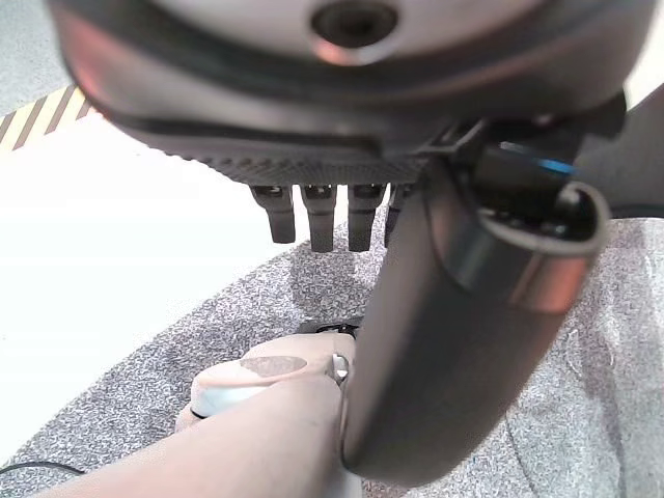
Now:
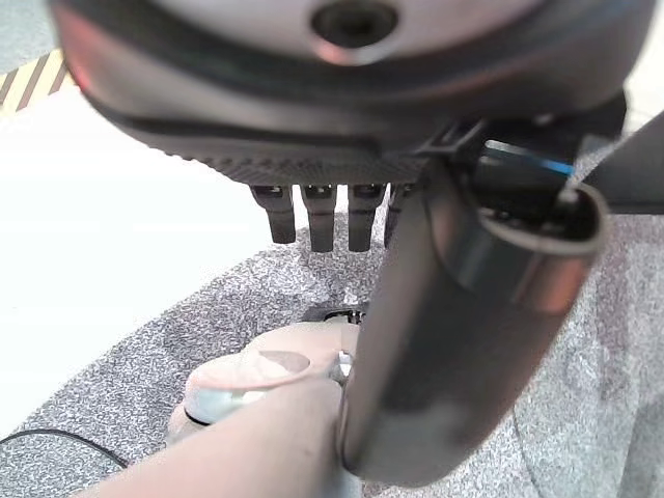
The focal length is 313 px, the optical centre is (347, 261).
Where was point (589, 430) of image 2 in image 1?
[582, 431]
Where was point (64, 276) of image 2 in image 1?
[58, 305]
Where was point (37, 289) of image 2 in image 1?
[30, 320]
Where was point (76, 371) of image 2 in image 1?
[68, 400]
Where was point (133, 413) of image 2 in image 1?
[125, 440]
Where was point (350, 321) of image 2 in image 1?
[341, 332]
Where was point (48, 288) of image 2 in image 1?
[41, 318]
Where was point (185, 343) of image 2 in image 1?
[177, 366]
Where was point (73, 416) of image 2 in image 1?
[64, 447]
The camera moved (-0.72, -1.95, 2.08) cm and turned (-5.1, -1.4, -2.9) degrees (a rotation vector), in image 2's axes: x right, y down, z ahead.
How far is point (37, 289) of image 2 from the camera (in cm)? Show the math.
In image 1: (30, 320)
Lens distortion: small
With the camera's turn undone = (30, 320) rotated by (5.1, 1.4, 2.9) degrees = (46, 275)
Shift in y = 275 − 289 = -14 px
Pixels from centre = 275 − 261 = 14 px
Depth = (focal length × move down − pixels from centre × move ahead) / shift = (313 × (-1.95) − 14 × 2.08) / (-14) = (-610.35 − 29.12) / (-14) = -639.47 / (-14) = 45.7 cm
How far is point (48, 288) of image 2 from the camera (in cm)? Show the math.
In image 1: (41, 318)
Lens distortion: small
With the camera's turn undone = (41, 318) rotated by (5.1, 1.4, 2.9) degrees = (57, 274)
Shift in y = 274 − 288 = -14 px
Pixels from centre = 274 − 261 = 13 px
Depth = (focal length × move down − pixels from centre × move ahead) / shift = (313 × (-1.95) − 13 × 2.08) / (-14) = (-610.35 − 27.04) / (-14) = -637.39 / (-14) = 45.5 cm
